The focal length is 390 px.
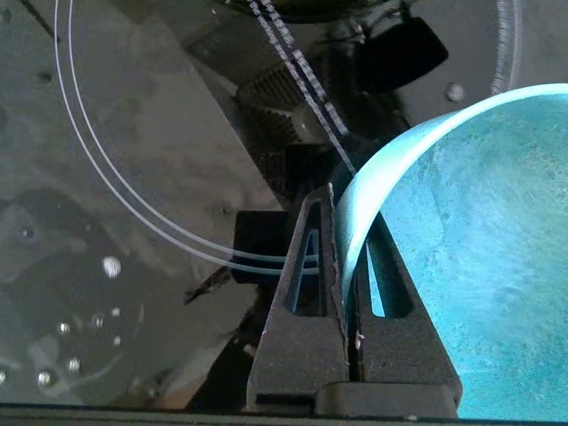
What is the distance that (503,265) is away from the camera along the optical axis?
0.177 meters

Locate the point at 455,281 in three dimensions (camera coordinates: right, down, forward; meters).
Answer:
(0.081, 0.033, 0.179)

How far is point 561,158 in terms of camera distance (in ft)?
0.518

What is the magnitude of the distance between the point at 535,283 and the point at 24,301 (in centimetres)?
26.4

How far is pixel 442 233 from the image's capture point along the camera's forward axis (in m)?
0.174

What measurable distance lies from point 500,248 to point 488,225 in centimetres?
1.3

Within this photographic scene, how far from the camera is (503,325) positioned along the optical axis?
0.177 meters

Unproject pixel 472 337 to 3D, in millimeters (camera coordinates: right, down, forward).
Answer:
(90, 59, 178)

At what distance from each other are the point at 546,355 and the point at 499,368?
0.022 m

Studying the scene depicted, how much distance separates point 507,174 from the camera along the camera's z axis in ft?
0.544

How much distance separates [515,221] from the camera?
0.566ft

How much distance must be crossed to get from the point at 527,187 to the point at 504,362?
8.2cm

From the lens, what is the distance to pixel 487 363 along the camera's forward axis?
175 mm

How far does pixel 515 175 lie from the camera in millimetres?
166

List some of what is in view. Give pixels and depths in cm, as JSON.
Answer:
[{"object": "small teal bowl", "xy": [510, 236], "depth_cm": 17.4}]
